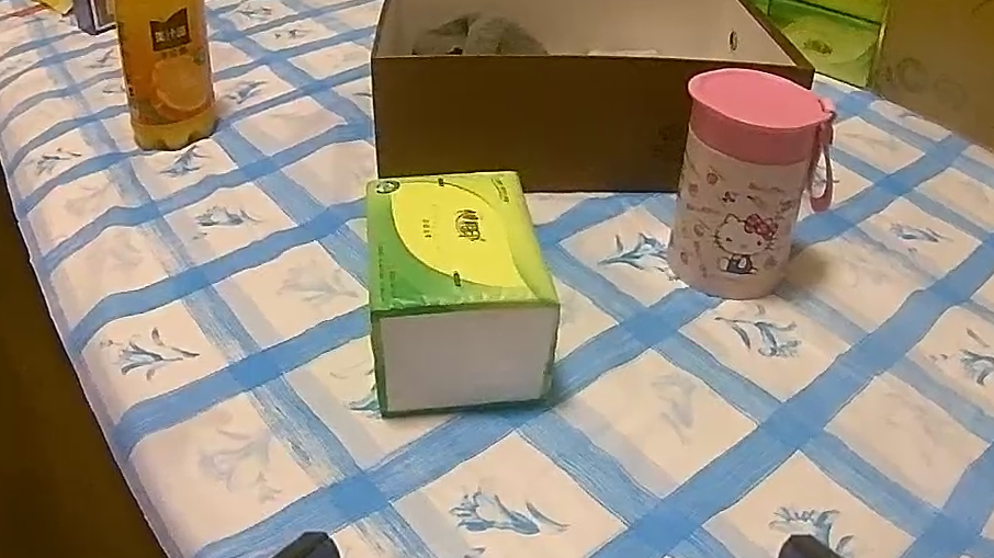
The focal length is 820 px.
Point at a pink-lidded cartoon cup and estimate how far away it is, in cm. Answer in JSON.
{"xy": [747, 179], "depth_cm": 50.4}
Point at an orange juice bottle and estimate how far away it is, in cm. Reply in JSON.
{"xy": [159, 3], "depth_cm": 60.8}
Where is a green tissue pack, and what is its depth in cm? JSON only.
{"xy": [462, 283], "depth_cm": 42.2}
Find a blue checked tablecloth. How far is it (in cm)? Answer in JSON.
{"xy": [691, 443], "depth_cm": 45.9}
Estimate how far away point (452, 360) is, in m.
0.44
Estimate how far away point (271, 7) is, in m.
0.98
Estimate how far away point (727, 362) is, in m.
0.51
